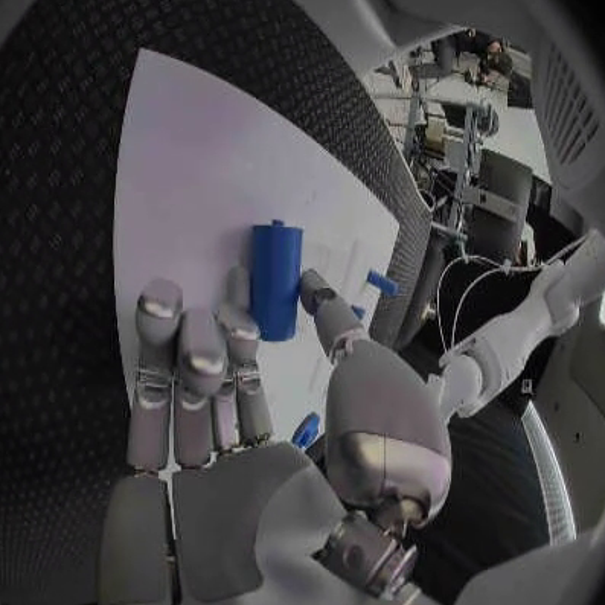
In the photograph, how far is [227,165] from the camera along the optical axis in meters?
0.109

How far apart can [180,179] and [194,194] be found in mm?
11

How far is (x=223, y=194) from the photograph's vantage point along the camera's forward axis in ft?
0.372

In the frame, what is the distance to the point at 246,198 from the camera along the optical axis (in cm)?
12.6

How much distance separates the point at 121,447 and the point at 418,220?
0.607 metres

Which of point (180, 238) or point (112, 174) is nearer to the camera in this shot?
point (112, 174)

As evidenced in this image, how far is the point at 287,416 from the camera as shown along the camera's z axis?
262 millimetres

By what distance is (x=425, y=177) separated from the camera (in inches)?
42.26

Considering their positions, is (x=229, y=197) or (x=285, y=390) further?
(x=285, y=390)

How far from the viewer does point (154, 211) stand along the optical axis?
86 millimetres

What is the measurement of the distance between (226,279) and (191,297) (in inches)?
1.05

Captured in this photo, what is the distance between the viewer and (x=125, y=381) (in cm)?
9.7

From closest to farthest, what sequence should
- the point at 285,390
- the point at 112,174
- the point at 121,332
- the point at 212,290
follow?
1. the point at 112,174
2. the point at 121,332
3. the point at 212,290
4. the point at 285,390

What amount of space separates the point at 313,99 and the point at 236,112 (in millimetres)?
74

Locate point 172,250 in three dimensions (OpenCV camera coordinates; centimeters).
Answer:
(-7.3, -2.5, 10.1)

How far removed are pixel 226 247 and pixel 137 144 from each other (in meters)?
0.074

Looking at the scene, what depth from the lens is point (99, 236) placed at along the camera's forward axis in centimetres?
6.9

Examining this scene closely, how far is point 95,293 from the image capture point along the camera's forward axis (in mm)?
73

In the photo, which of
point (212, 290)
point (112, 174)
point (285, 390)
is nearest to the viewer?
point (112, 174)

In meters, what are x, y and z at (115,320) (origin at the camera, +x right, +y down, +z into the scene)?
(-0.107, 0.006, 0.085)

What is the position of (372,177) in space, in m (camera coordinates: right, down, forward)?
(0.093, -0.130, 0.245)

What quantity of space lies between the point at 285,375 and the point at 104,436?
185 mm
